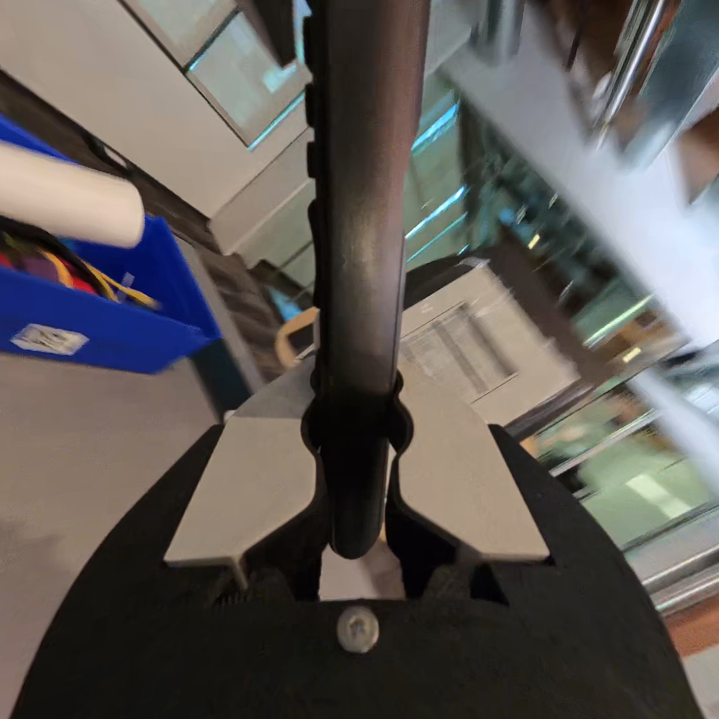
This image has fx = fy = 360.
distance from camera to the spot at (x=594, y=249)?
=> Depth: 3.27 m.
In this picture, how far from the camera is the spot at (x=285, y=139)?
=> I'd say 3.26 m.
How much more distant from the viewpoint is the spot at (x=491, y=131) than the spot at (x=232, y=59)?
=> Just about 0.93 m.
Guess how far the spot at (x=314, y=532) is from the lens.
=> The camera is 0.07 m from the spot at (x=314, y=532).
